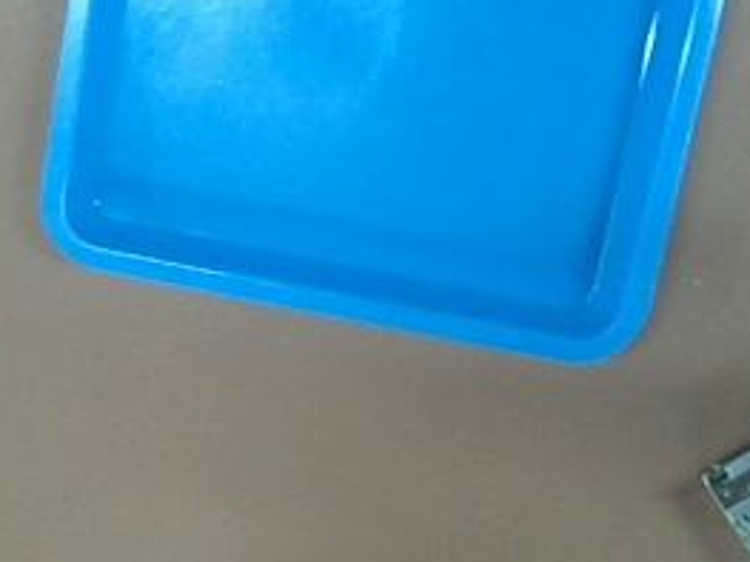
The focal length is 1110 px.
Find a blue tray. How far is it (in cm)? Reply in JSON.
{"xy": [383, 72], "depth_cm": 60.6}
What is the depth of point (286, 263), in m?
0.618
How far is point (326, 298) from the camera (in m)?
0.601
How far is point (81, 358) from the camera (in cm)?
64.4
